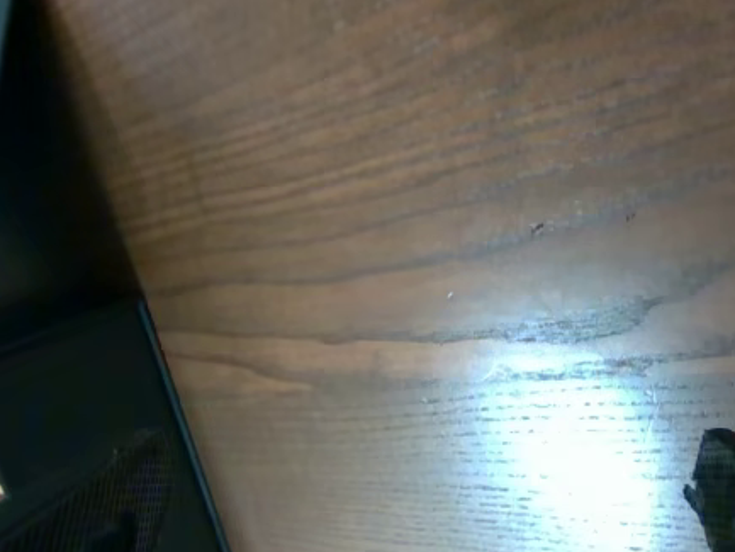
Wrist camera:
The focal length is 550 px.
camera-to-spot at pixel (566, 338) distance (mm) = 179
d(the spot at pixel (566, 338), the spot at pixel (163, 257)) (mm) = 186
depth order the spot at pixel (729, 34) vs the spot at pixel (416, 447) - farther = spot at pixel (416, 447)
